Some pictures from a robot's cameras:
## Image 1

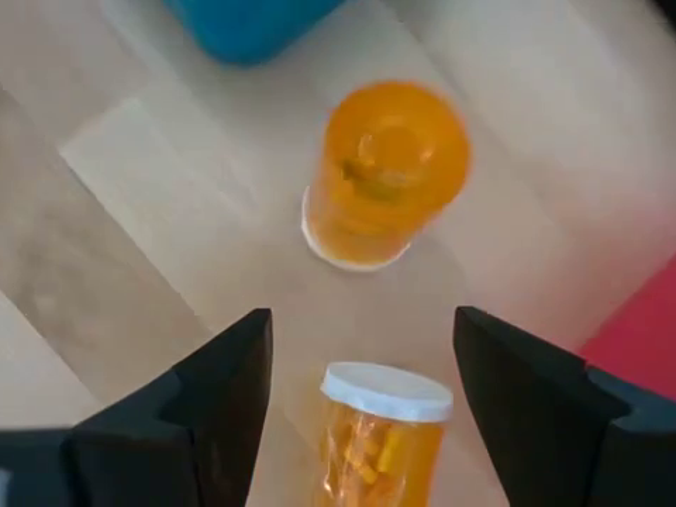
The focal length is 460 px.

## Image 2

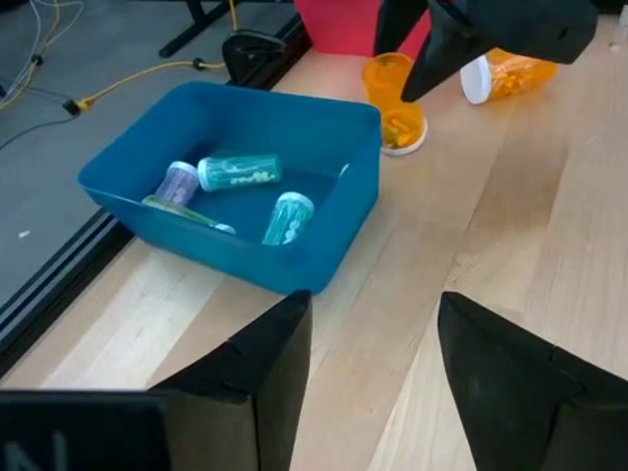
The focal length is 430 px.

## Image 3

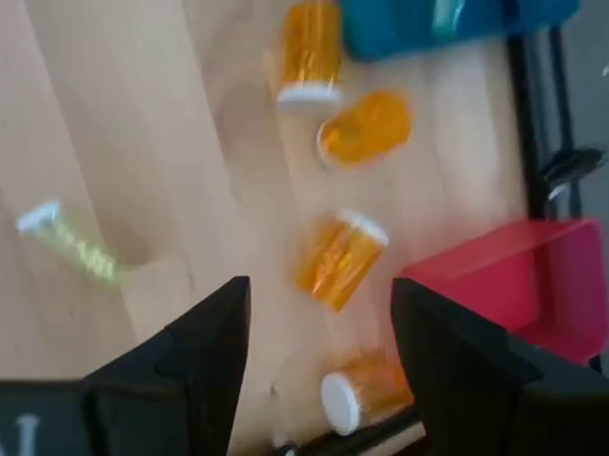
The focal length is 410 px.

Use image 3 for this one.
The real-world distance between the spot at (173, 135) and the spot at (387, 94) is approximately 15 centimetres.
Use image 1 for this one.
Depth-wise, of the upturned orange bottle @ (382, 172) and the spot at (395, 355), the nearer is the upturned orange bottle @ (382, 172).
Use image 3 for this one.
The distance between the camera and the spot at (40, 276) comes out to 25 centimetres.
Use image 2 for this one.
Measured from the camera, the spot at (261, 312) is 28 centimetres away.
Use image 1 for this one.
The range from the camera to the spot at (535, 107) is 20 centimetres.
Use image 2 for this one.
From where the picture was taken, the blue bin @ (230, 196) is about 35 centimetres away.
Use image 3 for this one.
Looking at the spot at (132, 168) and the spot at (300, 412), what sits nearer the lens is the spot at (132, 168).
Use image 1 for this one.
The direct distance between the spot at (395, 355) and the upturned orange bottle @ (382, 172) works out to 10 centimetres.
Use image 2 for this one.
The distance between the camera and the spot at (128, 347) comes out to 28 centimetres.
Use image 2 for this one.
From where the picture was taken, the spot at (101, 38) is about 319 centimetres away.
